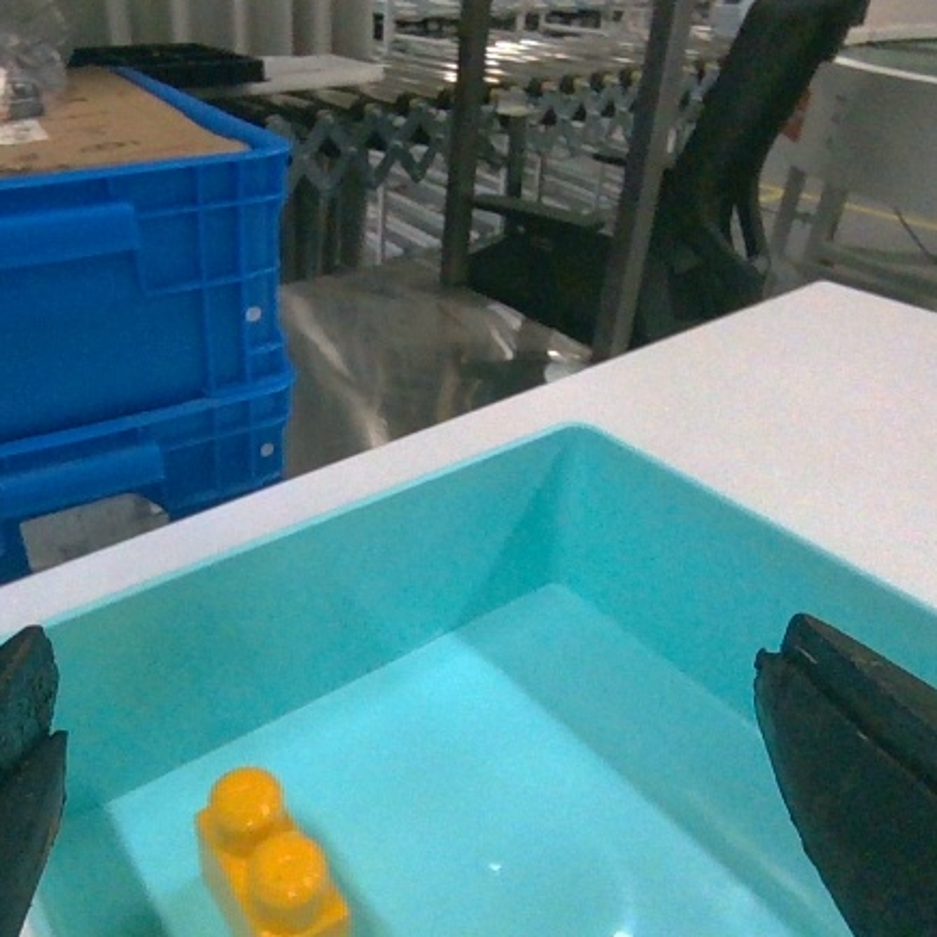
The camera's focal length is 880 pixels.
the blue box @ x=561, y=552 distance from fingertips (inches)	15.3
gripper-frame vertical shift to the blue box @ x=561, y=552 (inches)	down by 8.7
